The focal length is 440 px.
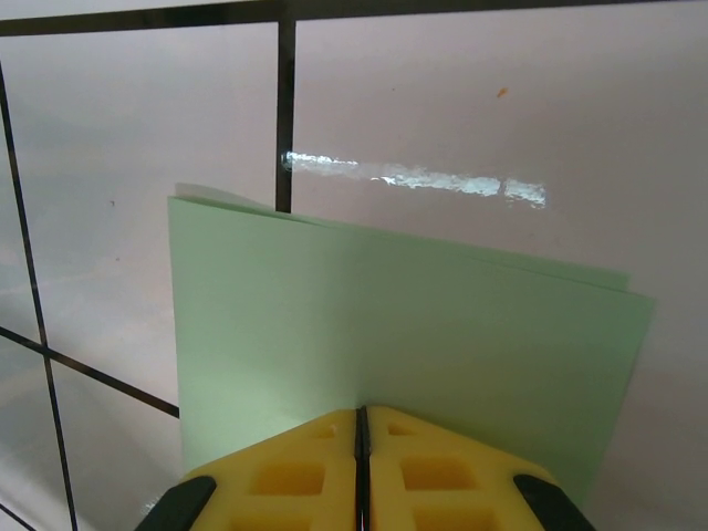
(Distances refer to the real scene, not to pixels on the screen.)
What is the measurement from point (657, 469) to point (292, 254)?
7.4 cm

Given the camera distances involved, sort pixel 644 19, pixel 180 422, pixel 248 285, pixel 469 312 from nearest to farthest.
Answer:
pixel 644 19 → pixel 469 312 → pixel 248 285 → pixel 180 422

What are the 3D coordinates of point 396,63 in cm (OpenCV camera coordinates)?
(0.7, -3.4, 7.2)

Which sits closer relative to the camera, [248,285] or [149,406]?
[248,285]

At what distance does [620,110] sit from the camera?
2.37 inches

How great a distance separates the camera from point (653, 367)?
0.066 metres

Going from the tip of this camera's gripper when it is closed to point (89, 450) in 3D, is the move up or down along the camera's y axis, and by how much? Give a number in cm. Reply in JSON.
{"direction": "down", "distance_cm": 3.0}

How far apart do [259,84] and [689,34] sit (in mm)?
69

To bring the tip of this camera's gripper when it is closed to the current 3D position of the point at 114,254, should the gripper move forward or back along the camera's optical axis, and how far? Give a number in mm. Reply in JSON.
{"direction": "forward", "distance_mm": 27}

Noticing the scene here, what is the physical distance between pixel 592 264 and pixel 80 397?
0.160 m

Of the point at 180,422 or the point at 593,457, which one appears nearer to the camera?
the point at 593,457

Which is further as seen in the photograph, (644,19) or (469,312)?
(469,312)

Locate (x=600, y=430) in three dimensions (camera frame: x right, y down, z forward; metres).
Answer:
(0.041, 0.027, 0.072)

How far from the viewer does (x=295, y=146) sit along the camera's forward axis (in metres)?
0.085

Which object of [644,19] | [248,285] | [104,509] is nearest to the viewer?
[644,19]

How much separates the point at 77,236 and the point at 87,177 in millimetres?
19

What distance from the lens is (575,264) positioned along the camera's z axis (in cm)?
6.8

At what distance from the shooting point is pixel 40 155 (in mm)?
124

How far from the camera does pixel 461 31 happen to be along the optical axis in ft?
0.219

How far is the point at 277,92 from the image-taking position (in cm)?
8.4

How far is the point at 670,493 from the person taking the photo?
0.069m

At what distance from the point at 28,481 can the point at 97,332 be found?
0.108 m

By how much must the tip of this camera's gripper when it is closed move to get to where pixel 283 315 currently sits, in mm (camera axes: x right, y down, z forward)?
(-18, -24, 4)

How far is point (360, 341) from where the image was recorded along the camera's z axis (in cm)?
8.9

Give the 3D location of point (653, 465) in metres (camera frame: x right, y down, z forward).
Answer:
(0.048, 0.031, 0.069)

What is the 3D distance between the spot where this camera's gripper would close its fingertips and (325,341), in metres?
0.021
